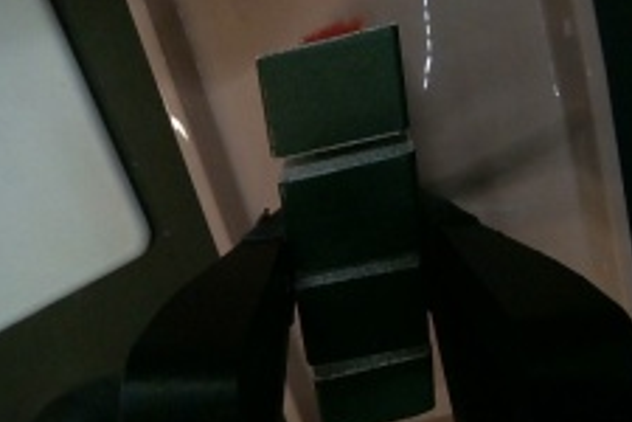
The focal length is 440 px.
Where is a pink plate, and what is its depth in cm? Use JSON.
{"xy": [507, 60], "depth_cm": 16.7}
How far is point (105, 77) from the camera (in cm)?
17.8
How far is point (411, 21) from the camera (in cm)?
16.6
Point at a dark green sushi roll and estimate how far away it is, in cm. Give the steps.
Position in the image: (338, 139)
Edges: (264, 107), (402, 78)
Size in pixels = √((402 − 264)² + (107 − 78)²) = 141 px
Actual size ≈ 3.5 cm
Depth = focal length × actual size ÷ size in pixels = 440 × 3.5 ÷ 141 = 10.9 cm
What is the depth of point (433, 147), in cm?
17.6
